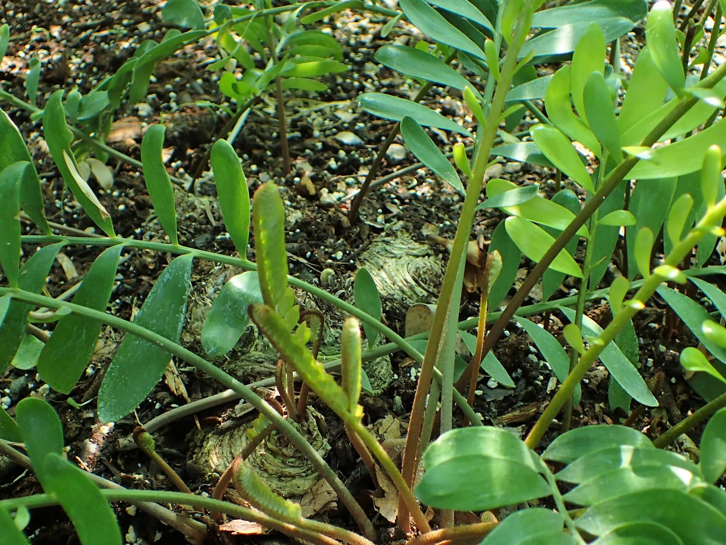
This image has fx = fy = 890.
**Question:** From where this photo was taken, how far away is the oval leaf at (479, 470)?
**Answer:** The oval leaf at (479, 470) is at a depth of 54.1 centimetres.

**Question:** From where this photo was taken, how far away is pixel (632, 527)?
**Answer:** Pixel (632, 527) is at a depth of 51.2 centimetres.

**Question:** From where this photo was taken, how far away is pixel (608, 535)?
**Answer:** Pixel (608, 535) is at a depth of 52.3 centimetres.

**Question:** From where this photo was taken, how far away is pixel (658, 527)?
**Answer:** Pixel (658, 527) is at a depth of 49.5 centimetres.

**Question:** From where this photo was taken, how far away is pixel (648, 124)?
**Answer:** Pixel (648, 124) is at a depth of 67.9 centimetres.

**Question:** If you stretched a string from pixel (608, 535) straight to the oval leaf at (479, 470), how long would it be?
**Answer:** The straight-line distance between pixel (608, 535) and the oval leaf at (479, 470) is 8.3 centimetres.

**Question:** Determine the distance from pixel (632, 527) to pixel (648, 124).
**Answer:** A string stretched from pixel (632, 527) to pixel (648, 124) would measure 32.9 centimetres.

